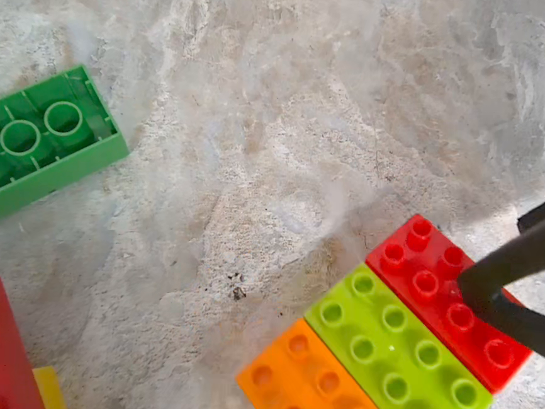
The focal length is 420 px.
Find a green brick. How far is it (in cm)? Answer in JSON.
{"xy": [425, 390], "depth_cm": 14.0}
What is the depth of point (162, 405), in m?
0.16
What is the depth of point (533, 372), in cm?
19.0
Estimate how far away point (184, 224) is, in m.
0.17
